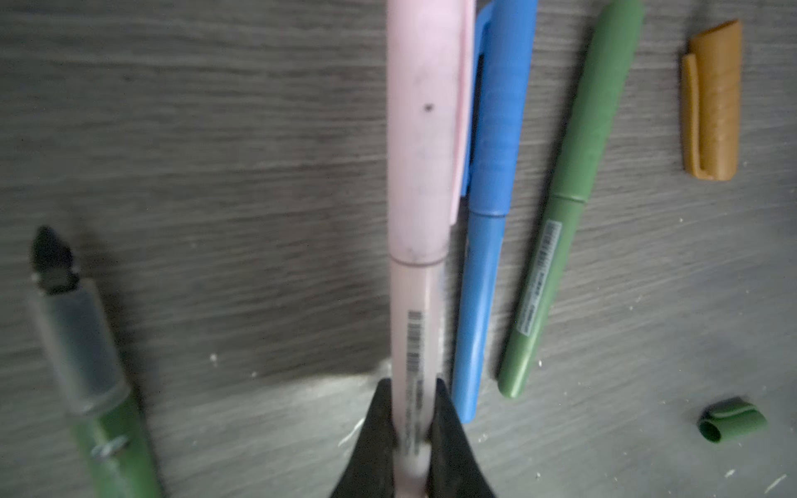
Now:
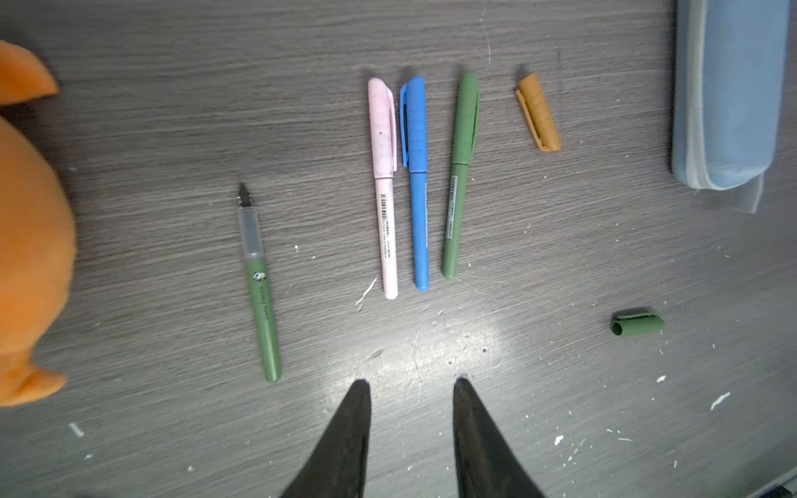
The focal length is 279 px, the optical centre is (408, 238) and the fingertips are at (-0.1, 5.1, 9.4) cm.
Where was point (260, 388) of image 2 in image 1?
out of view
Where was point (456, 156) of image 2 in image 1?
[565, 181]
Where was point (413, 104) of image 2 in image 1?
[505, 57]
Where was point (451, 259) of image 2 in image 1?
[518, 368]
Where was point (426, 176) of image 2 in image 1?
[504, 221]
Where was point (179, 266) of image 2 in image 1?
out of view
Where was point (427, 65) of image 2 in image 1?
out of view
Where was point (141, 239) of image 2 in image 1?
out of view
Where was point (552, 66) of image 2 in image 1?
[748, 14]
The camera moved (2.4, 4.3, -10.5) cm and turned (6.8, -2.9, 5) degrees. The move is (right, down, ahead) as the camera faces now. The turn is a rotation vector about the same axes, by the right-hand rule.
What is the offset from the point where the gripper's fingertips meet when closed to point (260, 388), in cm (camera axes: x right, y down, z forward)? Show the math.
Match in image 1: out of view, so can't triangulate
Estimated depth ≈ 19.3 cm
Right of the camera ≈ -10.3 cm
Down from the camera ≈ 9.8 cm
From the fingertips = (right, down, depth) - fingertips = (-10.3, 9.8, 19.3) - (-0.1, 5.1, 9.4) = (-10.2, 4.7, 9.9) cm
Between the fingers? no
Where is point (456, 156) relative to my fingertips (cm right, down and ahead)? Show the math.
Match in image 1: (565, 181)
Lens distortion: small
Without the rotation = (565, 181) rotated by (-6.8, 2.9, -5) degrees = (576, 200)
Parallax in x = 576 - 456 = 120 px
Pixels from centre = 576 - 408 = 168 px
Depth = (focal length * move right - pixels from centre * move ahead) / parallax = (279 * 2.4 - 168 * (-10.5)) / 120 = (669.6 - (-1764)) / 120 = 2433.6 / 120 = 20.3 cm
Right of the camera ≈ 3.5 cm
Down from the camera ≈ -5.5 cm
From the fingertips = (right, down, depth) - fingertips = (3.5, -5.5, 20.3) - (-0.1, 5.1, 9.4) = (3.6, -10.6, 10.9) cm
Between the fingers? no
